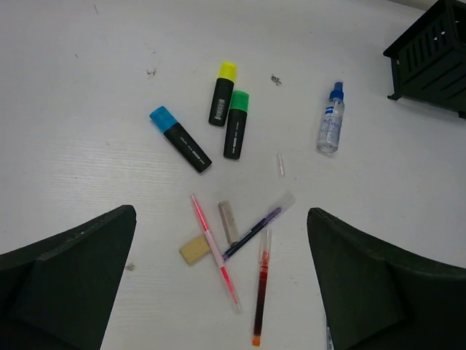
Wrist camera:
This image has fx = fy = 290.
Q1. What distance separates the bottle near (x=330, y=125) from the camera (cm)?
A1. 43.4 cm.

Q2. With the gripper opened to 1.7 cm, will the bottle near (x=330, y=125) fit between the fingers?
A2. No.

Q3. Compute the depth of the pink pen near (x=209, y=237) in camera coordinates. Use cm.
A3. 35.7 cm.

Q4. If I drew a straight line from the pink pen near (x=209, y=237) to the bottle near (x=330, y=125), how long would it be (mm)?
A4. 249 mm.

